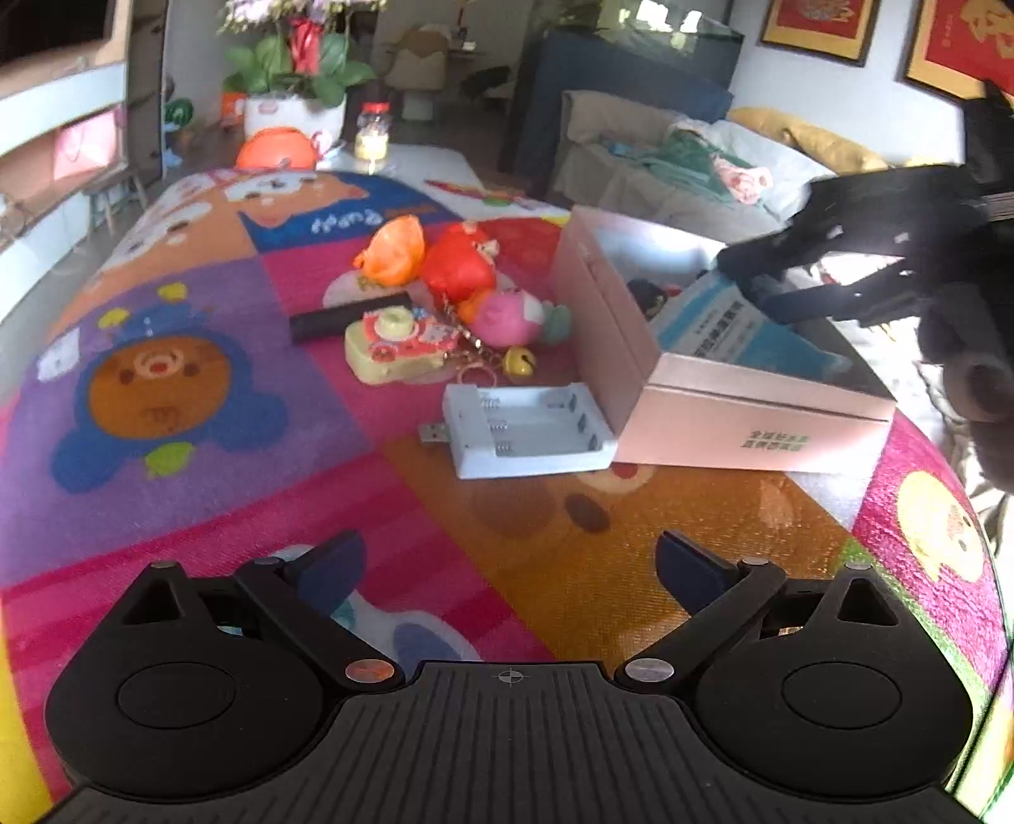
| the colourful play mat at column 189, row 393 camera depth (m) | 0.200 |
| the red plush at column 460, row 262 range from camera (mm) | 273 |
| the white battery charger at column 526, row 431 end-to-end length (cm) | 7.8 |
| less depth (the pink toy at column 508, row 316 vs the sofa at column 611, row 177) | pink toy |
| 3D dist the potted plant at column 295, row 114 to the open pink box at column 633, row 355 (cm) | 101.8 |
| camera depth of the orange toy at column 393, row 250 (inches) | 11.9 |
